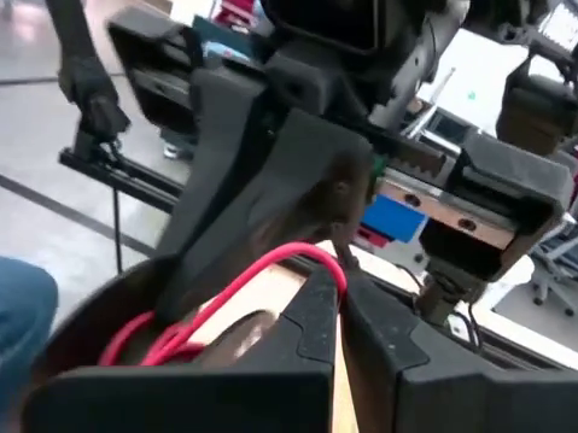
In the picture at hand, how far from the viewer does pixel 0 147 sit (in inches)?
74.15

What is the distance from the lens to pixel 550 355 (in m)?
0.724

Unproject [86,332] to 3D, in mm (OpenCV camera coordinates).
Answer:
(-50, 28, 97)

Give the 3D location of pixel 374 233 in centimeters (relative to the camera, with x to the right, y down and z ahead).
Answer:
(46.8, 9.2, 211.7)

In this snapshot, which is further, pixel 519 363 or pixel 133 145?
pixel 133 145

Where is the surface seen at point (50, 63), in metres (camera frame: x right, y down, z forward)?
(-1.837, -1.181, 3.045)

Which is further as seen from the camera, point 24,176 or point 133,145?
point 133,145

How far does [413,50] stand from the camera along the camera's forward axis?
0.465 feet

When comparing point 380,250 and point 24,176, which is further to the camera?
point 380,250

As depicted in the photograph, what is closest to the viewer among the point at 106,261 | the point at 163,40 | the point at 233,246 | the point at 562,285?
the point at 233,246

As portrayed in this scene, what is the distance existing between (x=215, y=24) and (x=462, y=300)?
2.052m

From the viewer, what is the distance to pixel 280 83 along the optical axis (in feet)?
0.450

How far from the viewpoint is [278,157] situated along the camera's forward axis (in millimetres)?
126

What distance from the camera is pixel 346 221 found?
14.7 centimetres

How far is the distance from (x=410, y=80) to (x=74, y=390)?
0.155 meters

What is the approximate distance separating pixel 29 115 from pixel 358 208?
267.6 cm

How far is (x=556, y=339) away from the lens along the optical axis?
2671 millimetres

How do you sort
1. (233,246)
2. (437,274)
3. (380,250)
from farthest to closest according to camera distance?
(380,250) > (437,274) > (233,246)

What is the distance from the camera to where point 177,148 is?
2565 mm

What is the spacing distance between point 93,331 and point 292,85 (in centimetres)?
9.7

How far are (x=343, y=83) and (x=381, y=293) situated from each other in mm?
80

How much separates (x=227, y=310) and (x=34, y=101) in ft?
8.488

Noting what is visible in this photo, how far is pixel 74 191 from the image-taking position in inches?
72.32
